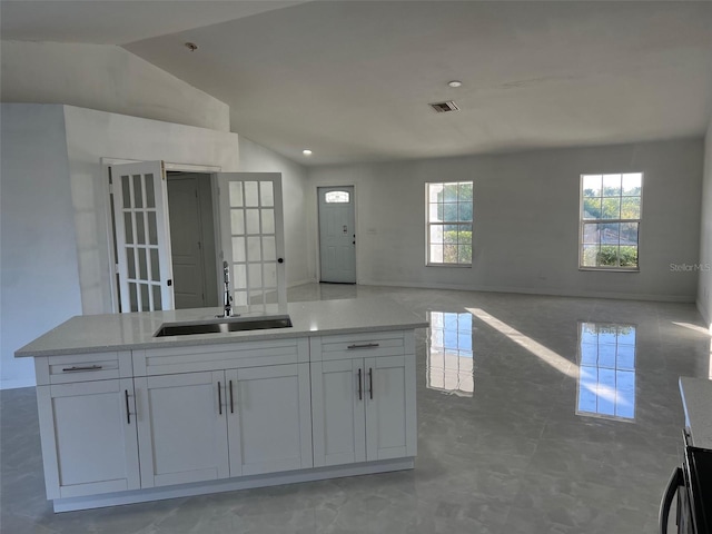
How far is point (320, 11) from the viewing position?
3809 millimetres

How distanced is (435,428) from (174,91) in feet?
14.7

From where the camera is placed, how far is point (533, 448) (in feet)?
9.62

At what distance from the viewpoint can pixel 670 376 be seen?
162 inches

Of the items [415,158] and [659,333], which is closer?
[659,333]

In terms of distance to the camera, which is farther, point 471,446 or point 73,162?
point 73,162

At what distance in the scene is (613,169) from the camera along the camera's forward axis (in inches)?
295

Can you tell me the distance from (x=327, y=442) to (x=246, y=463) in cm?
43

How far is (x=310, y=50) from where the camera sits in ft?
14.9

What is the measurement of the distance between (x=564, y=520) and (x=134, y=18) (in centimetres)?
446

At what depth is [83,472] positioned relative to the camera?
7.72 ft

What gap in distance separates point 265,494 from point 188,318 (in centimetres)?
106

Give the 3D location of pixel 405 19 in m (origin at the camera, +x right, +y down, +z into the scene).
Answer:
(0.40, -1.98, 3.84)

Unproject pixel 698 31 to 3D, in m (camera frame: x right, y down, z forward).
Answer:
(2.72, -1.87, 3.82)

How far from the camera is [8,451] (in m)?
3.03

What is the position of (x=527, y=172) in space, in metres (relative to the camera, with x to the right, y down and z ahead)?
(2.91, -1.59, 8.13)

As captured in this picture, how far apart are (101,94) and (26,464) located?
131 inches

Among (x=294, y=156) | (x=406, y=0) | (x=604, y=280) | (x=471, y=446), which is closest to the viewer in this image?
(x=471, y=446)

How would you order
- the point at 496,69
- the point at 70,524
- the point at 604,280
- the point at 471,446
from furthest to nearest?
the point at 604,280, the point at 496,69, the point at 471,446, the point at 70,524

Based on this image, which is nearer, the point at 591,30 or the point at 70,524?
the point at 70,524

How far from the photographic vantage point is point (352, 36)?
4203 millimetres

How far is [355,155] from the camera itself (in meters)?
8.95

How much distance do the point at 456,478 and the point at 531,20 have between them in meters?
3.38
